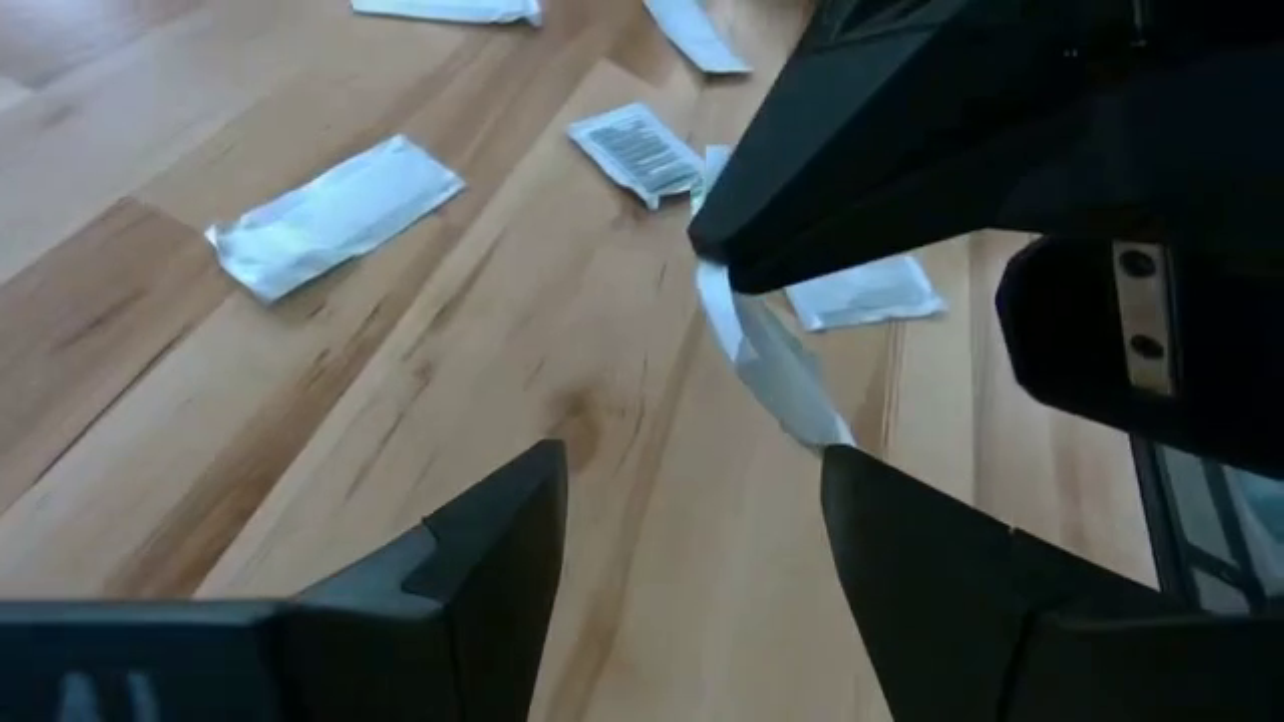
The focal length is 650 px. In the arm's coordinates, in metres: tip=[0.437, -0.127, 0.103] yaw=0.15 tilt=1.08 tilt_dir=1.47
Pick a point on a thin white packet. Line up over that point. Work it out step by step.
Thin white packet: pixel (336, 217)
Where the gripper would land: (547, 630)
Gap right in the image ≈ -0.088 m
Gap up in the image ≈ 0.121 m
Image right, in the arm's axes = (cos(yaw), sin(yaw)) = (cos(0.15), sin(0.15)) = (0.989, 0.149)
Image up, in the arm's axes = (-sin(yaw), cos(yaw)) = (-0.149, 0.989)
Move = gap right × image right + gap up × image up = -0.088 × (0.989, 0.149) + 0.121 × (-0.149, 0.989) = (-0.105, 0.107) m
New position = tip + move = (0.437, -0.127) + (-0.105, 0.107) = (0.332, -0.020) m
Length of the move = √((-0.105)² + 0.107²) = 0.150 m
Lined up before moving (within 0.02 m)? 0.150 ≥ 0.02, so no
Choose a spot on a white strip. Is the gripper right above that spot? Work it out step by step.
White strip: pixel (697, 49)
Where the gripper would land: (547, 630)
Gap right in the image ≈ 0.047 m
Gap up in the image ≈ 0.312 m
Image right, in the arm's axes = (cos(yaw), sin(yaw)) = (cos(0.15), sin(0.15)) = (0.989, 0.149)
Image up, in the arm's axes = (-sin(yaw), cos(yaw)) = (-0.149, 0.989)
Move = gap right × image right + gap up × image up = 0.047 × (0.989, 0.149) + 0.312 × (-0.149, 0.989) = (0.000, 0.316) m
New position = tip + move = (0.437, -0.127) + (0.000, 0.316) = (0.437, 0.189) m
Length of the move = √(0.000² + 0.316²) = 0.316 m
Lined up (within 0.02 m)? 0.316 ≥ 0.02, so no
